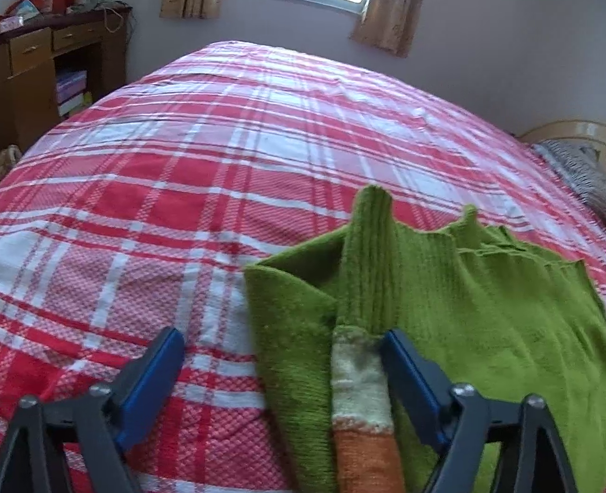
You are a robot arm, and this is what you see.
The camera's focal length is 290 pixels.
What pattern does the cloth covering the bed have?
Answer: Red and white plaid
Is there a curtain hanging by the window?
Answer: Yes, a curtain hangs beside the window.
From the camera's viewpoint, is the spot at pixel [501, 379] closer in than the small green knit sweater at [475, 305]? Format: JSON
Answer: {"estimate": true}
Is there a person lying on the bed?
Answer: No, nobody is lying on the bed.
